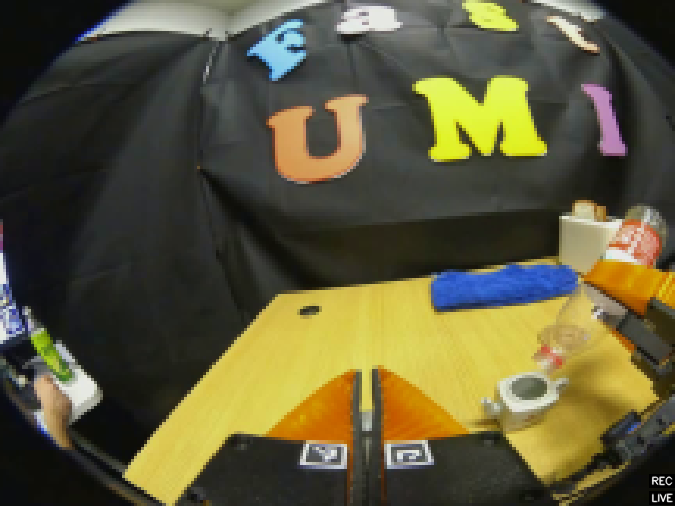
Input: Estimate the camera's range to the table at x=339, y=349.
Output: The table at x=339, y=349 has a depth from the camera of 40.8 cm.
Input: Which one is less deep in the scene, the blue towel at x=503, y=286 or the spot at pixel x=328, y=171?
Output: Looking at the blue towel at x=503, y=286 and the spot at pixel x=328, y=171, what sits nearer the lens is the blue towel at x=503, y=286.
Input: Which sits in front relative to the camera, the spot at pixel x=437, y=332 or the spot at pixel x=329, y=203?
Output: Out of the spot at pixel x=437, y=332 and the spot at pixel x=329, y=203, closest to the camera is the spot at pixel x=437, y=332.
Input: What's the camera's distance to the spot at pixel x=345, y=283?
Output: The spot at pixel x=345, y=283 lies at roughly 73.7 cm from the camera.
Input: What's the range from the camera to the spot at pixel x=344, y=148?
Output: Measured from the camera, the spot at pixel x=344, y=148 is 65.9 cm away.
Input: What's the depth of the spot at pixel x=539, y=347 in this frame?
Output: From where the picture was taken, the spot at pixel x=539, y=347 is about 28.4 cm away.
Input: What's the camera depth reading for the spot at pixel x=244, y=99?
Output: The camera is separated from the spot at pixel x=244, y=99 by 69.4 cm.
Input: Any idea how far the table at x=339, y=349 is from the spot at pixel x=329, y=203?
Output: The straight-line distance between the table at x=339, y=349 and the spot at pixel x=329, y=203 is 43.0 cm.
